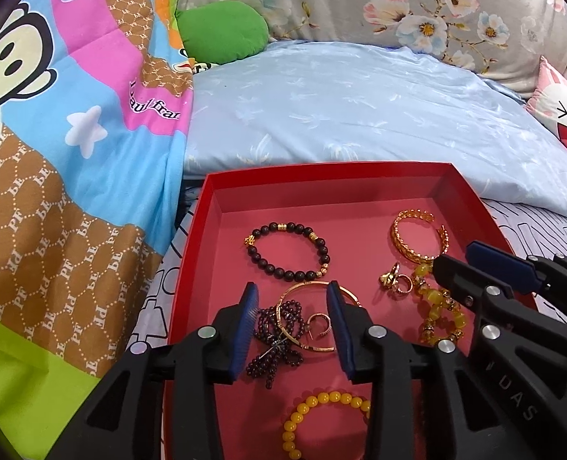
Who's closer to the camera, the spot at <171, 58> or the spot at <256, 398>? Answer: The spot at <256, 398>.
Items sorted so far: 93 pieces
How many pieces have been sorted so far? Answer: So far, 93 pieces have been sorted.
What is the true 3D distance from the spot at <235, 212> to the red tray at pixel <193, 260>? Use centimeters. Round it. Answer: Approximately 8 cm.
So how far away from us is the red tray at pixel <193, 260> in this picture? Use centimeters. Round it. Answer: Approximately 15 cm.
Work out which of the spot at <179, 255> and the spot at <157, 303> is closer to the camera. Answer: The spot at <157, 303>.
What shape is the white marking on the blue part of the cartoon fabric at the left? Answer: Star
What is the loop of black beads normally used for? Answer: Wearing on the wrist
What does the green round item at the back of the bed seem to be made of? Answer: Soft fabric
